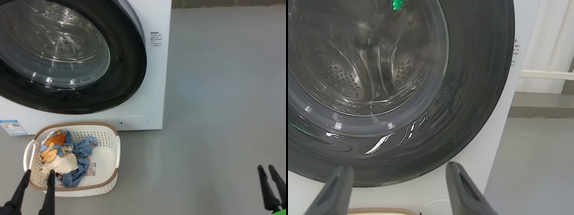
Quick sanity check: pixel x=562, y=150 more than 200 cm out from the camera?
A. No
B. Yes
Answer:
A
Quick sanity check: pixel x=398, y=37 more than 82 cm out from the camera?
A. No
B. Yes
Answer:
A
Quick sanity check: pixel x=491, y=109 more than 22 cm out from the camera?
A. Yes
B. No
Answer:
A
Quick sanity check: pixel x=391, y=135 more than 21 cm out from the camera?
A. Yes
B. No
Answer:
A
